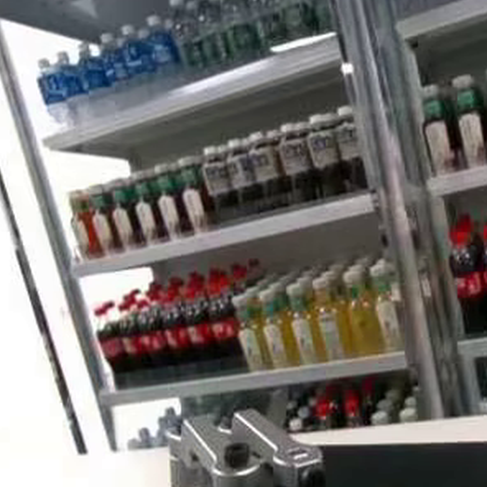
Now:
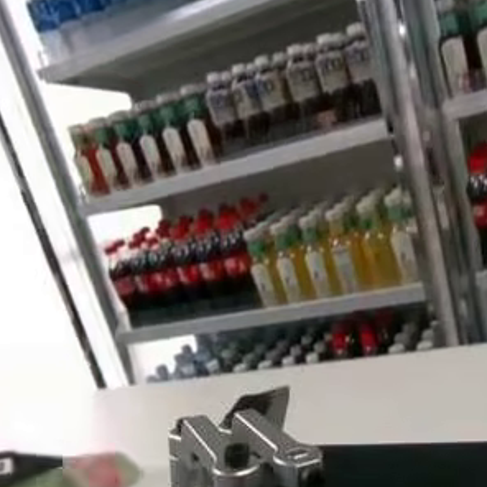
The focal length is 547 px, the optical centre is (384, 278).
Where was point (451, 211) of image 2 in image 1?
[434, 282]
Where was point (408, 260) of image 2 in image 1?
[392, 329]
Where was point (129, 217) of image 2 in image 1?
[120, 280]
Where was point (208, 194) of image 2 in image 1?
[199, 260]
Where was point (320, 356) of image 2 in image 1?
[303, 421]
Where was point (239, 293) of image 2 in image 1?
[226, 357]
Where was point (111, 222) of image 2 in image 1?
[102, 285]
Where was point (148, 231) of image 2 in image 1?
[139, 293]
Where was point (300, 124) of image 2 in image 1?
[291, 196]
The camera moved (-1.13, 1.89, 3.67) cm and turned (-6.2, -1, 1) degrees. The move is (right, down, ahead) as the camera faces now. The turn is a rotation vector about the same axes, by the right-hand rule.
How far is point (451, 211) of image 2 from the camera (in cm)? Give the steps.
Match in image 1: (434, 282)
Lens distortion: small
Without the rotation = (434, 282) rotated by (6.2, 1, -1) degrees = (443, 222)
Parallax in y = 222 − 211 = 11 px
Pixels from centre = 222 − 278 = -56 px
Depth = (focal length × move down − pixels from centre × move ahead) ÷ parallax = (547 × 1.89 − (-56) × 3.67) ÷ 11 = (1033.83 − (-205.52)) ÷ 11 = 1239.35 ÷ 11 = 112.7 cm
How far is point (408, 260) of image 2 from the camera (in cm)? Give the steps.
Match in image 1: (392, 329)
Lens distortion: small
Without the rotation = (392, 329) rotated by (6.2, 1, -1) degrees = (402, 269)
Parallax in y = 269 − 260 = 9 px, too small to triangulate
Estimated depth ≈ 120.3 cm
